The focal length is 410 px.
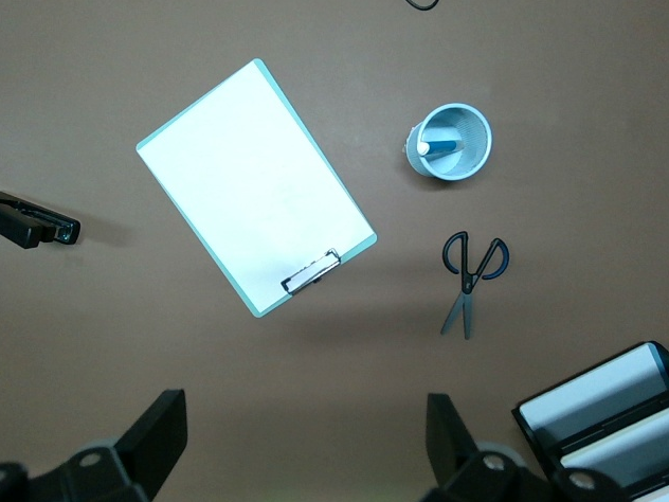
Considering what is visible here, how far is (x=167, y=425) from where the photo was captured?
0.134m

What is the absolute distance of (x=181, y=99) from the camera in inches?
22.94

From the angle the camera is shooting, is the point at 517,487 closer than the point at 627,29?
Yes

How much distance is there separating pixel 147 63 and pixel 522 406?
2.455ft

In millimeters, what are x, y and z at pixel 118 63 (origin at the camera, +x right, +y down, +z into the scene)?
(-306, -266, 578)

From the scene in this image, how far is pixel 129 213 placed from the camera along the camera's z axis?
1.995 ft

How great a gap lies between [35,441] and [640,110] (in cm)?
105.6

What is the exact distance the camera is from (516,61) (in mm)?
565

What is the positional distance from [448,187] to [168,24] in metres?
0.455

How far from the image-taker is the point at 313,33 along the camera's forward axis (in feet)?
1.859

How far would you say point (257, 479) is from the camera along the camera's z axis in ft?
2.185

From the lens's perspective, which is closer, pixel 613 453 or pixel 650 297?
pixel 613 453

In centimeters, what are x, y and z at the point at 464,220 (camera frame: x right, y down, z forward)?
(19.0, -4.4, 59.8)

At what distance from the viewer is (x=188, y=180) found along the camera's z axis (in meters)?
0.598

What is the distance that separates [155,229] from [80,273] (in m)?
0.138

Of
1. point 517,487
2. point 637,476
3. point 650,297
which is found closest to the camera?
point 517,487

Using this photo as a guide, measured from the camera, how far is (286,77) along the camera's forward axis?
1.889 ft
